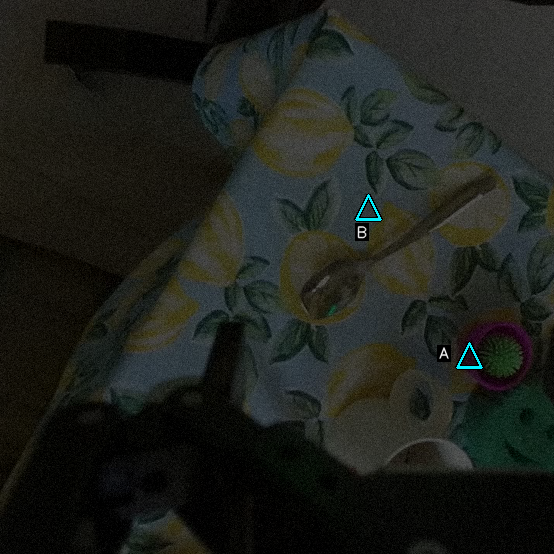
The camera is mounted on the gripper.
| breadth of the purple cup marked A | 6.4 cm |
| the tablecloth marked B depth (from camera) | 47.2 cm |
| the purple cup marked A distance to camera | 48.2 cm |
